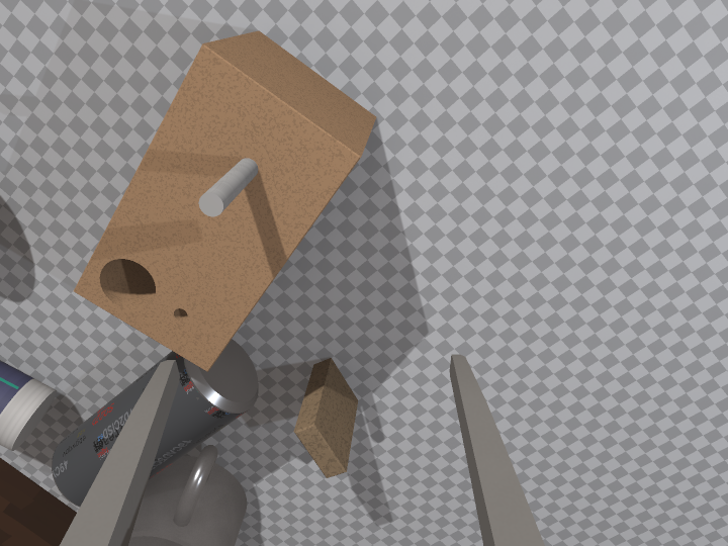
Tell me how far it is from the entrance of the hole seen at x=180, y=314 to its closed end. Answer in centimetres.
0.5 cm.
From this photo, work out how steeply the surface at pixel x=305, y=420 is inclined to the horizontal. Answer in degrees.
90 degrees.
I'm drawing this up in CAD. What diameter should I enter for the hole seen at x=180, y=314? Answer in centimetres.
0.6 cm.
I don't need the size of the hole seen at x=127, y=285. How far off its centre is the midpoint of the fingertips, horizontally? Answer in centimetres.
10.1 cm.
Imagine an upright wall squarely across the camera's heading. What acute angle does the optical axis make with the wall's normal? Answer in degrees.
64 degrees.
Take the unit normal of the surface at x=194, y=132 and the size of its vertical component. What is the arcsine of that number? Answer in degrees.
90 degrees.
